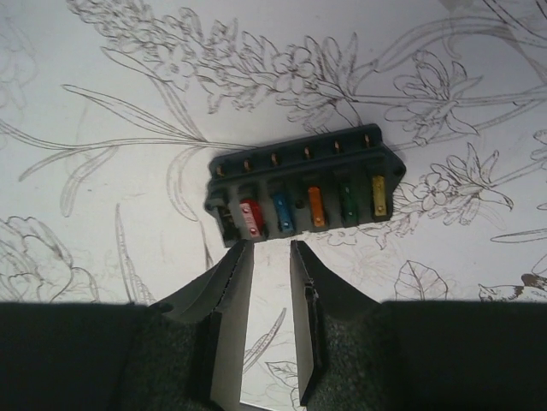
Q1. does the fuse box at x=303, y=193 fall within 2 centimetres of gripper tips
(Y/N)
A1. N

